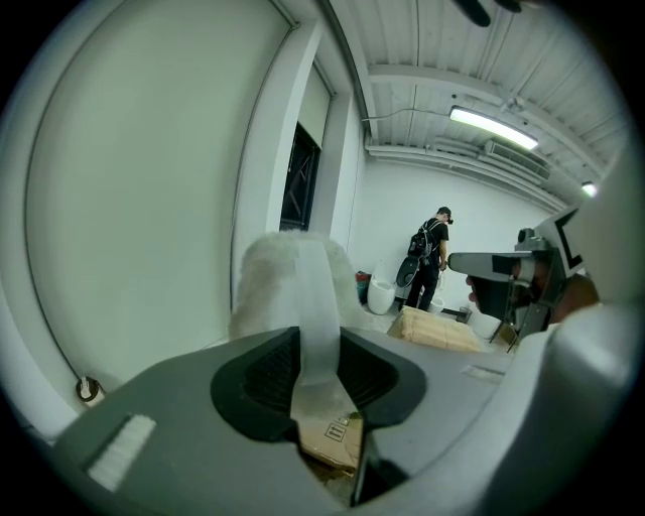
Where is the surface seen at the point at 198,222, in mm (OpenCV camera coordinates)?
(-475, -133, 494)

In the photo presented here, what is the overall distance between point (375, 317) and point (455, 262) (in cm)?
223.5

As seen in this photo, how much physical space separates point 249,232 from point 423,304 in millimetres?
2181

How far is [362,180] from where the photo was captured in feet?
7.58

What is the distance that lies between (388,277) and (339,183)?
1.75m

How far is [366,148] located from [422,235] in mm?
1609

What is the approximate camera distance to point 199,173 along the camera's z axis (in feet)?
1.46

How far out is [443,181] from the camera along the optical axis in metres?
2.09

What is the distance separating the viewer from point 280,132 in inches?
20.74

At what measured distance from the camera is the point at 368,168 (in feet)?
8.09

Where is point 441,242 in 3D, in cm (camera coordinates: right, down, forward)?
(157.1, -18.0, 164.8)

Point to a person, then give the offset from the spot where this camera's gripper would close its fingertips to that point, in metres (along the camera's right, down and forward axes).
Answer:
(430, 254), offset (1.466, -0.078, 1.650)

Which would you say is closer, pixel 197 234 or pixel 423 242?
pixel 197 234

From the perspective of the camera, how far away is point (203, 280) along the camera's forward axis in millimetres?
556

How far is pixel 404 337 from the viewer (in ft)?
2.22

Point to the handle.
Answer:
(314,334)

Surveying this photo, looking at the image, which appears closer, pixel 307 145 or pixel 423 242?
pixel 307 145

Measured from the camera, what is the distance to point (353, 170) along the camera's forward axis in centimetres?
168.6

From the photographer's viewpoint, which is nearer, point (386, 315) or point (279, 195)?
point (279, 195)
